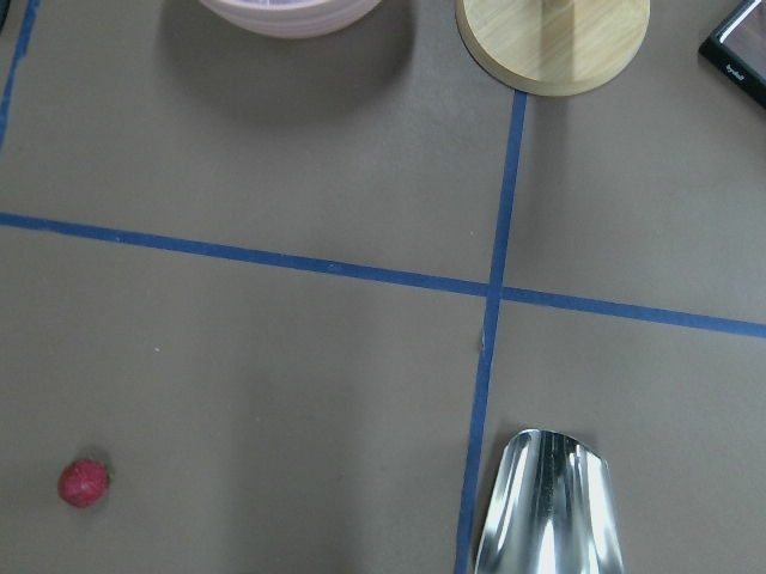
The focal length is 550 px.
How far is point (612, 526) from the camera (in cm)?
37.4
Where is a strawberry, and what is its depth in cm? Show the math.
Location: (84, 482)
Endpoints: (67, 465), (100, 498)
Apparent span = √((100 - 67)² + (498 - 465)²) = 47 px
Real span ≈ 3.2 cm
Distance = focal length × real span / apparent span = 550 × 3.2 / 47 = 37.4 cm
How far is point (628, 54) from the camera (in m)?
0.420
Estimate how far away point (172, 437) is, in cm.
40.1
